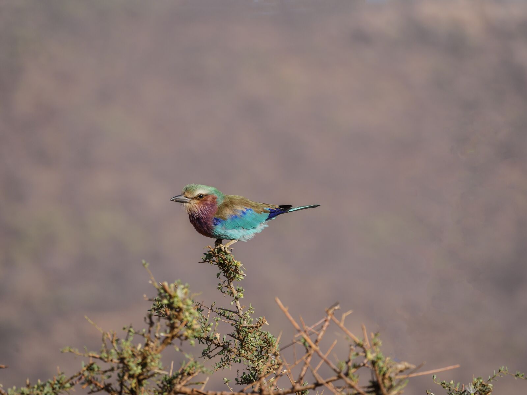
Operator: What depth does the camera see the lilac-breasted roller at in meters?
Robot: 1.38
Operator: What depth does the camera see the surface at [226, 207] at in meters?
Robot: 1.39
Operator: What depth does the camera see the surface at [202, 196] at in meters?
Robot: 1.38
